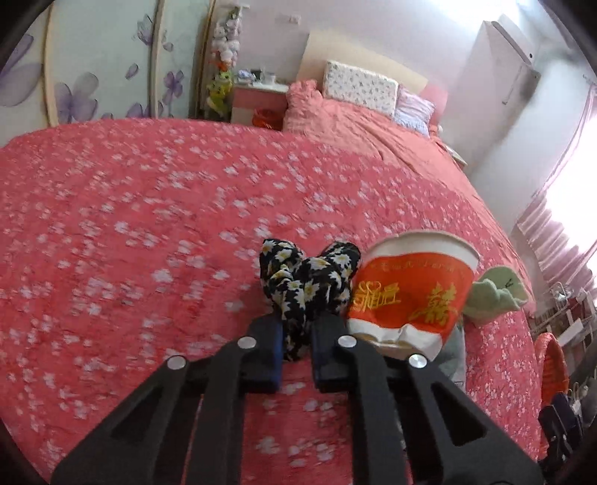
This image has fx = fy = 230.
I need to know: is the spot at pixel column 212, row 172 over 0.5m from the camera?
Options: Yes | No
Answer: No
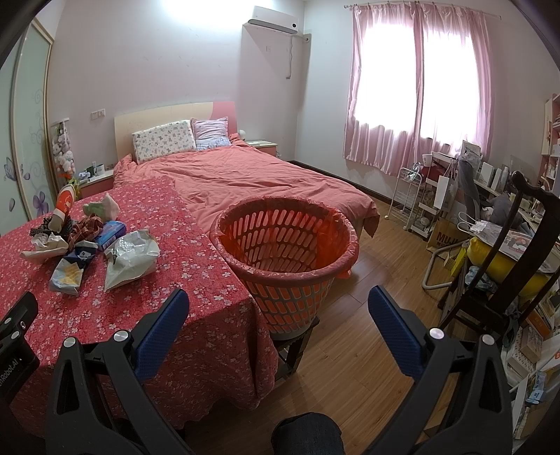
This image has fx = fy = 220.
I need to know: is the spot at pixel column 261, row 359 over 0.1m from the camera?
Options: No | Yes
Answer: Yes
